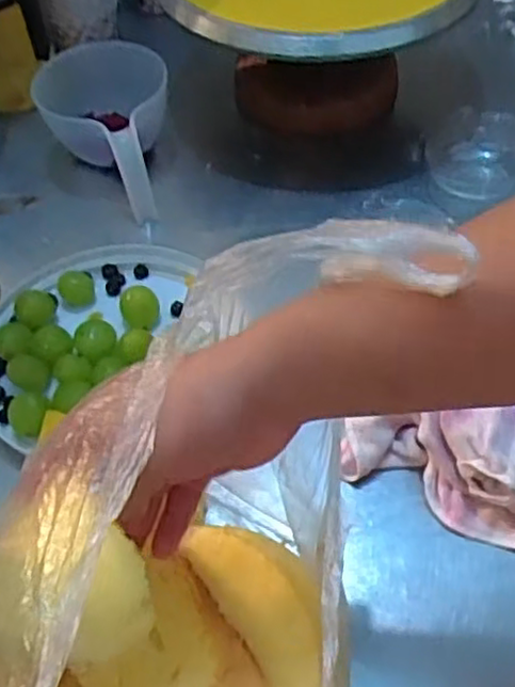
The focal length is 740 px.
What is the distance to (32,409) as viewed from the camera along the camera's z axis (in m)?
0.522

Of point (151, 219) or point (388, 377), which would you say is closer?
point (388, 377)

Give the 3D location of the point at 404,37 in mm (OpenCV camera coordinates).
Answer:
(119, -245, 610)

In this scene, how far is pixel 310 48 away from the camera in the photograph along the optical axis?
601 millimetres

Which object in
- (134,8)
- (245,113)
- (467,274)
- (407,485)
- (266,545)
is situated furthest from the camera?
(134,8)

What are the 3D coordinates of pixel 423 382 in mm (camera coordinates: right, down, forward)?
(65, 15, 286)

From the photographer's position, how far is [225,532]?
42.1cm

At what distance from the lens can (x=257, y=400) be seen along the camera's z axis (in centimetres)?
30.4

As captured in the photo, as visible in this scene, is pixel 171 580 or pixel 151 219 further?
pixel 151 219

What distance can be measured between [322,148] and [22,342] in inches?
14.82

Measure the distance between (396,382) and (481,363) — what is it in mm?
34

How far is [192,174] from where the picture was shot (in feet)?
2.332

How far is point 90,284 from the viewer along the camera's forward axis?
0.601 metres

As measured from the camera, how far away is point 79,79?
0.731 meters

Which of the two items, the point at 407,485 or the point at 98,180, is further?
the point at 98,180

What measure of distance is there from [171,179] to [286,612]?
1.434 ft

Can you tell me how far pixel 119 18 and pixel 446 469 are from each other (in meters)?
0.604

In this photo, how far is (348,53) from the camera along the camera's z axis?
0.606 metres

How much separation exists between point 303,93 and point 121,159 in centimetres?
20.7

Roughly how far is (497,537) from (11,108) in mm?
622

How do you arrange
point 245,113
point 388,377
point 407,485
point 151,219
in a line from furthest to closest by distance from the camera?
point 245,113, point 151,219, point 407,485, point 388,377

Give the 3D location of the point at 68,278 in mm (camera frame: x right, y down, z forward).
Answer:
(-149, -50, 597)

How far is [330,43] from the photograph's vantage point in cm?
59.8
